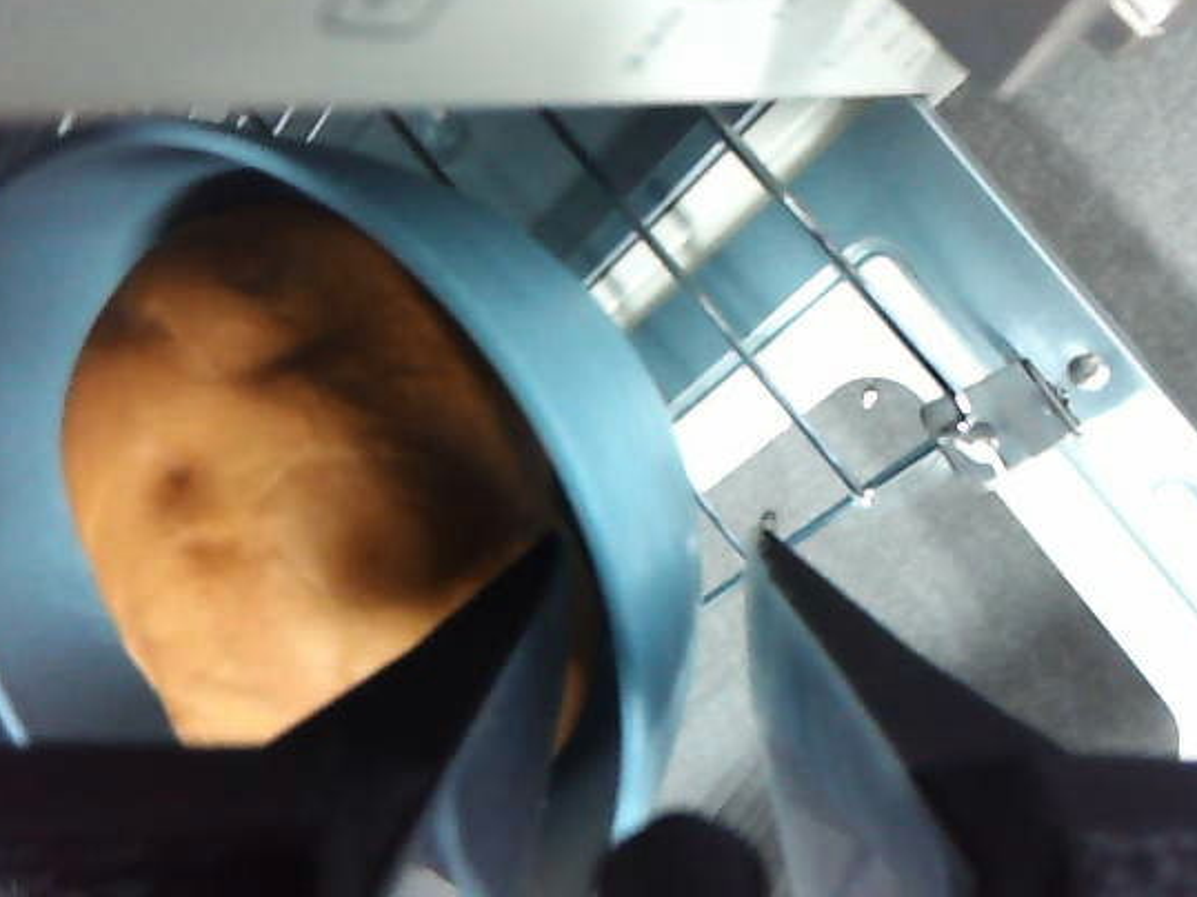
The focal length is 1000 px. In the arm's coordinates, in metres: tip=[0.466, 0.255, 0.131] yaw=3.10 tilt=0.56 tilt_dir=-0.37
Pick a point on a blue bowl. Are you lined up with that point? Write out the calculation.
Blue bowl: pixel (61, 232)
Going straight down, the gripper lands at: (667, 554)
Offset right in the image ≈ -0.078 m
Offset up in the image ≈ 0.041 m
Image right, in the arm's axes = (cos(yaw), sin(yaw)) = (cos(3.10), sin(3.10)) = (-0.999, 0.042)
Image up, in the arm's axes = (-sin(yaw), cos(yaw)) = (-0.042, -0.999)
Move = offset right × image right + offset up × image up = -0.078 × (-0.999, 0.042) + 0.041 × (-0.042, -0.999) = (0.076, -0.044) m
Target = tip + move = (0.466, 0.255) + (0.076, -0.044) = (0.542, 0.211) m
Length of the move = √(0.076² + (-0.044)²) = 0.088 m
Lined up (within 0.02 m)? 0.088 ≥ 0.02, so no
